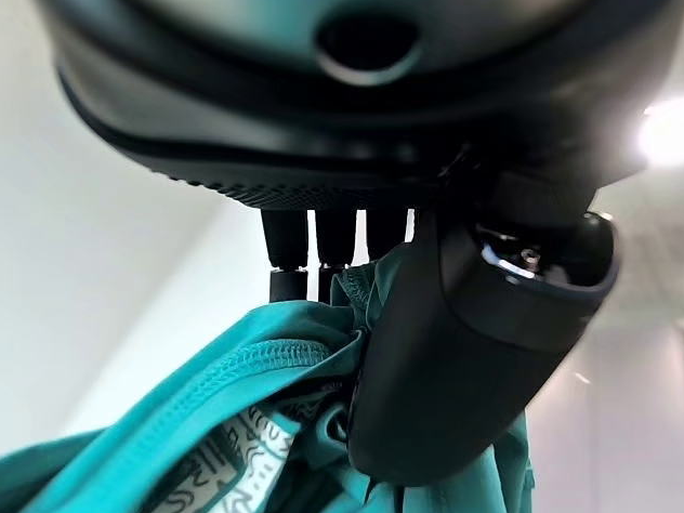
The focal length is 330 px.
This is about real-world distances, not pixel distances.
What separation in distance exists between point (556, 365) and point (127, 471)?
0.353ft

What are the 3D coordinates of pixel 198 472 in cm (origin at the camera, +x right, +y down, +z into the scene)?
(-4.0, 6.0, 9.2)

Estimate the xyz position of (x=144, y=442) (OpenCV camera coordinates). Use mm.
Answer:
(-53, 50, 90)

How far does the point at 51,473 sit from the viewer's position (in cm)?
9.9

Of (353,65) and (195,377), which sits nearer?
(353,65)

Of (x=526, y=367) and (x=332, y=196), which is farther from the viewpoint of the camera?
(x=332, y=196)

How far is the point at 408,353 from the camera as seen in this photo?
0.235ft

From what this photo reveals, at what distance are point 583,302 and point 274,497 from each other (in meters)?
0.102

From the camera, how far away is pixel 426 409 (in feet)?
0.241

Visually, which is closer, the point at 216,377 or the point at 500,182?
the point at 500,182

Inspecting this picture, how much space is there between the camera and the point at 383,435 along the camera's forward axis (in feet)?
0.267

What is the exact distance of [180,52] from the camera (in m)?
0.050

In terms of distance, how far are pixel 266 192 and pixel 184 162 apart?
2.2 centimetres

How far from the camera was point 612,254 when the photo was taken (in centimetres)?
5.9

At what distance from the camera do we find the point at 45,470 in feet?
0.322

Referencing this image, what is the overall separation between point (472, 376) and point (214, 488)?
0.256ft

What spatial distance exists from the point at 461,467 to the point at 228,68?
0.101 meters

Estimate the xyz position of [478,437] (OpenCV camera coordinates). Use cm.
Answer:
(3.2, 4.3, 7.5)

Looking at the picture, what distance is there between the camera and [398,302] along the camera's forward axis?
2.98 inches

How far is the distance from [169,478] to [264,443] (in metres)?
0.028

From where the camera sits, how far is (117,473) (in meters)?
0.087
